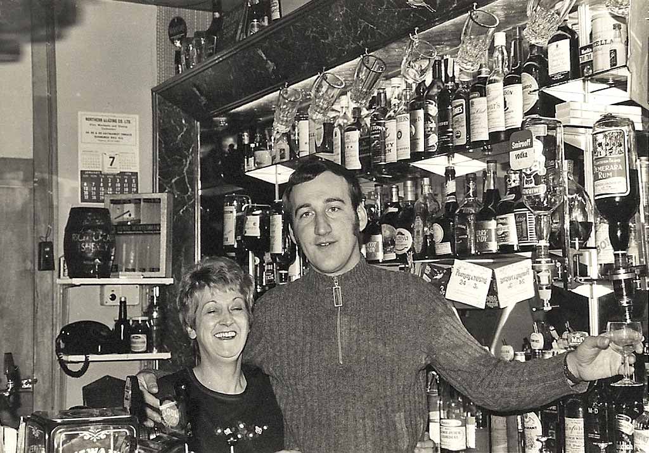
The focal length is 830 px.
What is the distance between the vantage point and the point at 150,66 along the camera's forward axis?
4.90 m

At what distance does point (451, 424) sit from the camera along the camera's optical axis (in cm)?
290

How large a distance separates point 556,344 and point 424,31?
3.94 ft

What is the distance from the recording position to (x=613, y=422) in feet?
7.94

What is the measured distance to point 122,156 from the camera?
15.7ft

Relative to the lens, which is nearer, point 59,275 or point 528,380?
point 528,380

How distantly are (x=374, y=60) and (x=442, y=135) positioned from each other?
16.4 inches

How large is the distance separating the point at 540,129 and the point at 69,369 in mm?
3097

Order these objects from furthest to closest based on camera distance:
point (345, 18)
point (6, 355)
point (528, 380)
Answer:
point (6, 355)
point (345, 18)
point (528, 380)

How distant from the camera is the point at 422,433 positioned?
8.31ft

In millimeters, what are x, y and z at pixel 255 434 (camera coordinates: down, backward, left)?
(595, -2354, 198)

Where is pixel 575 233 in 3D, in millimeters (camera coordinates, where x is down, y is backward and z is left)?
(21, -2475, -752)

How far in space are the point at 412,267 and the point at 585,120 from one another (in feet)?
3.11

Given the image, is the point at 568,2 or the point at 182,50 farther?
the point at 182,50

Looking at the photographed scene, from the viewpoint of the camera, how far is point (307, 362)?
2510 mm

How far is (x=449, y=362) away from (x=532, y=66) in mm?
983

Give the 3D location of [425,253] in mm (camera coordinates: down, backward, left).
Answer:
(102, -3172, -389)

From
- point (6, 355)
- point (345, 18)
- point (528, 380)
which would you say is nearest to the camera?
point (528, 380)

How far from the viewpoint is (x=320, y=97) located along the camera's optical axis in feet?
11.1

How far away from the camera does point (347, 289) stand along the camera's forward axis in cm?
256

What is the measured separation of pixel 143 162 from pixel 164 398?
10.2 feet

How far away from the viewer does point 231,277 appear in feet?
8.37

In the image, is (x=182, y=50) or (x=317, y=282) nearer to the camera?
(x=317, y=282)
